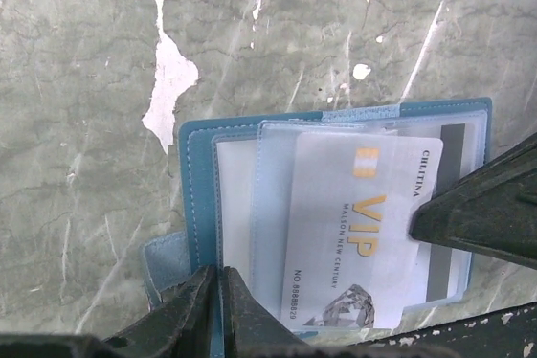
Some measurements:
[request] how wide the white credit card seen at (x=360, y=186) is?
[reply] About 5.1 centimeters
